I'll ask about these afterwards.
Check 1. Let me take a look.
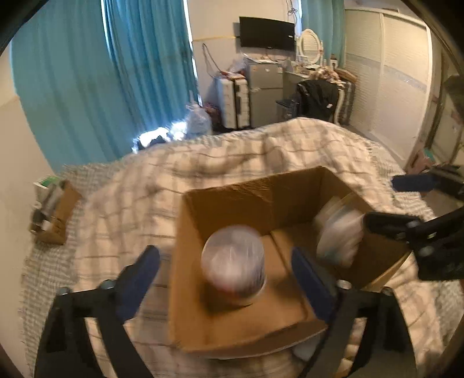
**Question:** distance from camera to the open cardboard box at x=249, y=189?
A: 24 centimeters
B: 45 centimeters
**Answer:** A

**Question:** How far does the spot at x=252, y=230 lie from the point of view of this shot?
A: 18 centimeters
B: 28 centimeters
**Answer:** B

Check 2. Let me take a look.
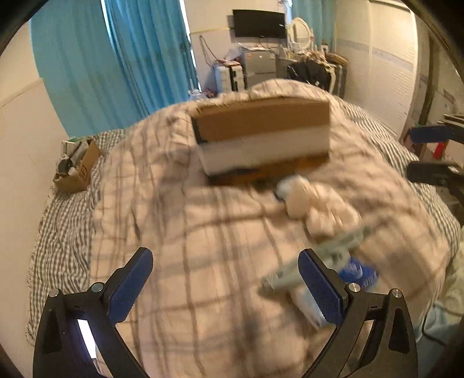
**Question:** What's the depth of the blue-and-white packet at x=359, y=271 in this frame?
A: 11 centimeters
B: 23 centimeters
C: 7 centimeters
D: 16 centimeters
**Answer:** A

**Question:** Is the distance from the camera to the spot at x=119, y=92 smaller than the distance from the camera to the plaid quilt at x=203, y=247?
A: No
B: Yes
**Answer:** A

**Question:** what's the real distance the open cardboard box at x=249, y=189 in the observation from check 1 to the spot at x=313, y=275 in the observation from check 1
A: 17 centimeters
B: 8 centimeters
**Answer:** A

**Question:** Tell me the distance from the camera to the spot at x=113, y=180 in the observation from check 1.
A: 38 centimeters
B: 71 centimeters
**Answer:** A

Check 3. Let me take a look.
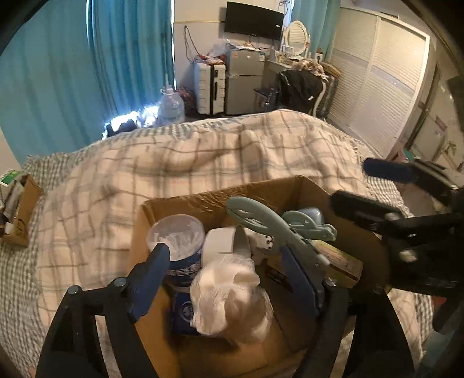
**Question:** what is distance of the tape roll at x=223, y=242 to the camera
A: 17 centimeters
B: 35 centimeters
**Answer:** A

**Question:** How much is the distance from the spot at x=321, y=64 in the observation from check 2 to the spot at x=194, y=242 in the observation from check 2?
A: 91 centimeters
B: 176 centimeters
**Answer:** B

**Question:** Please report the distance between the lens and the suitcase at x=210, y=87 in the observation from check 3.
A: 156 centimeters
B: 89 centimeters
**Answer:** A

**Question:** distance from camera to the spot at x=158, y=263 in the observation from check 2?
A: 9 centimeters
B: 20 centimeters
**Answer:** B

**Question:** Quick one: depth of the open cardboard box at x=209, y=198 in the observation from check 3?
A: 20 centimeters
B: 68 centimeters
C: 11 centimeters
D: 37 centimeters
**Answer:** A

